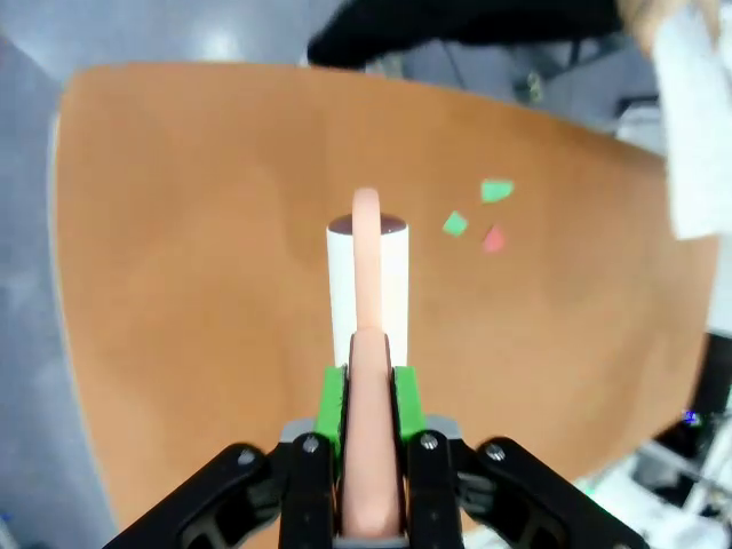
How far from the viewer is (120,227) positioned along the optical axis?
0.30m

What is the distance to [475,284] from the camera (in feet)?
1.44

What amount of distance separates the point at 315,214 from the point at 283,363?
0.14 meters

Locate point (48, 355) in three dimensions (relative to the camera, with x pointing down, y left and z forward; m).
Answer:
(0.221, 0.941, 0.963)

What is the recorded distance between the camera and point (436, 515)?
0.07m

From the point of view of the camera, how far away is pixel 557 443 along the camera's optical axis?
56.0 cm

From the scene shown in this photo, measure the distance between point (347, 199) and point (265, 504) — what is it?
304mm

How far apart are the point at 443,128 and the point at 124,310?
1.124 ft

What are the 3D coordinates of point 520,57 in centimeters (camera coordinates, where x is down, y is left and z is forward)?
(-85.1, -59.2, 134.9)

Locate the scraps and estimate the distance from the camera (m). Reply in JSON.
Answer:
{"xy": [455, 224], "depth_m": 0.415}

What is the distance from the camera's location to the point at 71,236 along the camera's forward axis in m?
0.28

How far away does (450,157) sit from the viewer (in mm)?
399

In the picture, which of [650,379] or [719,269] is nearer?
[650,379]

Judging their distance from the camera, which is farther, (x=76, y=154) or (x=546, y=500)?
(x=76, y=154)

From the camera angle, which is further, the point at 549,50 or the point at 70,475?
the point at 549,50

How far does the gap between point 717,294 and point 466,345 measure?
59.78 inches

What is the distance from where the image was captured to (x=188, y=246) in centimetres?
32.2

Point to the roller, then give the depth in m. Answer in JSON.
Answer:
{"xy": [370, 285], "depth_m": 0.150}

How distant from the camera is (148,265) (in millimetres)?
312
